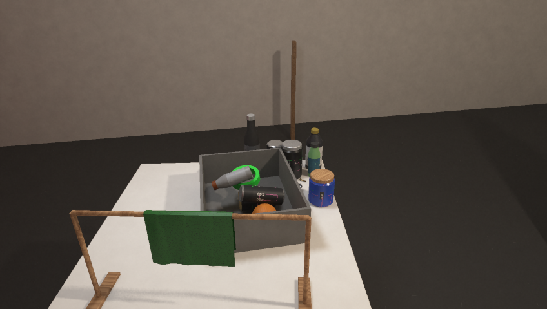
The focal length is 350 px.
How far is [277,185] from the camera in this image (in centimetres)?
130.7

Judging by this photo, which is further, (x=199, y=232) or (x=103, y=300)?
(x=103, y=300)

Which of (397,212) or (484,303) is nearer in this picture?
(484,303)

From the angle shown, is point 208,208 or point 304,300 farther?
point 208,208

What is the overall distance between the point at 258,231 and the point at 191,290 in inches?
8.91

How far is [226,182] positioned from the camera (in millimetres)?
1118

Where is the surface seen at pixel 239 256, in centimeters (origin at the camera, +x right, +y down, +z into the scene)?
(-9.4, 28.3, 98.1)

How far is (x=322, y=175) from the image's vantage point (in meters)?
1.17

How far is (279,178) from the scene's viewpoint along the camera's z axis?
135.3 centimetres

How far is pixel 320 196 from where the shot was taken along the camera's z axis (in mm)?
1163

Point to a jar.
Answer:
(321,187)

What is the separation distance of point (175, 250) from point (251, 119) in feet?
2.19

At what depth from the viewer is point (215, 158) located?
1.29m

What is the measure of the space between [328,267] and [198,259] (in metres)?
0.36

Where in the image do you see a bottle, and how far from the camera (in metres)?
[313, 158], 1.322 metres

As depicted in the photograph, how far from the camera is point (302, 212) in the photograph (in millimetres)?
977

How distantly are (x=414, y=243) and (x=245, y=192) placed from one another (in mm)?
1639

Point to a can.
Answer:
(261, 195)

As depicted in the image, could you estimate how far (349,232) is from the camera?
7.807 ft

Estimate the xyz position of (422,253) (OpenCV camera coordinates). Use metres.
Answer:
(0.923, 0.612, 2.191)
